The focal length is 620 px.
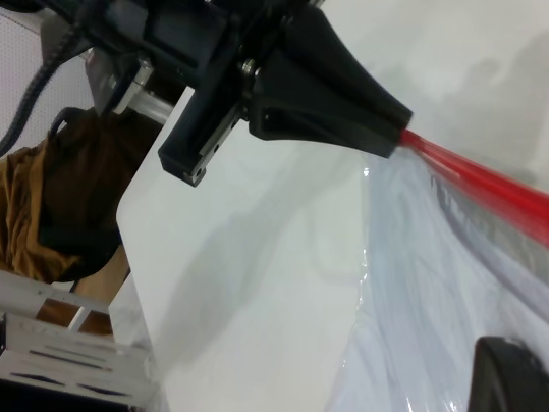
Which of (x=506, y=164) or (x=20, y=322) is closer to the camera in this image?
(x=506, y=164)

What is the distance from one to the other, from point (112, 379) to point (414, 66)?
3.004ft

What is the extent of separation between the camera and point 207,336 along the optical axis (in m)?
0.56

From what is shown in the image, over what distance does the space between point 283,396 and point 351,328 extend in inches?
3.09

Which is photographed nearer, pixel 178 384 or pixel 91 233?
pixel 178 384

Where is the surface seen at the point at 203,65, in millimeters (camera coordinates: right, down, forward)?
(-30, -60, 265)

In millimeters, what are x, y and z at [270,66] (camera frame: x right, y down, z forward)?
(-2, -58, 258)

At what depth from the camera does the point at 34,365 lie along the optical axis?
1098 millimetres

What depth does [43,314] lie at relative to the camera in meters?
1.56

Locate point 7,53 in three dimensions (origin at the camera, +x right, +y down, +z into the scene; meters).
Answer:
(-0.922, -0.528, 2.183)

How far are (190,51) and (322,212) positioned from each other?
0.24m

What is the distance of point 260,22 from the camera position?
0.853 ft

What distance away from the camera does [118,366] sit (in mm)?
1201

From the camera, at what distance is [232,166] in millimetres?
631

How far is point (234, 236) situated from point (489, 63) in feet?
0.92

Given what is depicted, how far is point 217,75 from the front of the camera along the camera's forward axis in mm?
259

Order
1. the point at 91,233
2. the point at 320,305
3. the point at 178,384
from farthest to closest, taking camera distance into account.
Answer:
1. the point at 91,233
2. the point at 178,384
3. the point at 320,305

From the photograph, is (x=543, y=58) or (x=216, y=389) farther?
(x=216, y=389)

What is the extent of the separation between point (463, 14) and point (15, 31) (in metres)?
2.05

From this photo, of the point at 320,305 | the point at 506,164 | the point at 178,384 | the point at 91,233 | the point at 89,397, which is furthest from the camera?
the point at 91,233

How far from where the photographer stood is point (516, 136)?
36.2 centimetres

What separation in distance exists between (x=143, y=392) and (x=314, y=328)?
82.5 cm

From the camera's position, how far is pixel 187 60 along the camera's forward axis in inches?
10.51
